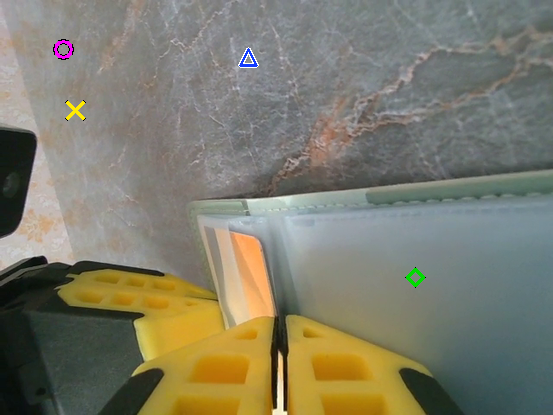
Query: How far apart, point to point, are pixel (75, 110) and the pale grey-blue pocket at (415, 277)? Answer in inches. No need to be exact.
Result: Approx. 12 inches
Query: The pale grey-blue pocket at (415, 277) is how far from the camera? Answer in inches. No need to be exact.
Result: Approx. 3 inches
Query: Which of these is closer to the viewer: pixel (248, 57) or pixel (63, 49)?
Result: Pixel (248, 57)
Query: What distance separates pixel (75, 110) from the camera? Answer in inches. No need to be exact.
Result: Approx. 11 inches
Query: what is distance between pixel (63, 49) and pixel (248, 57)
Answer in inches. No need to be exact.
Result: Approx. 9 inches
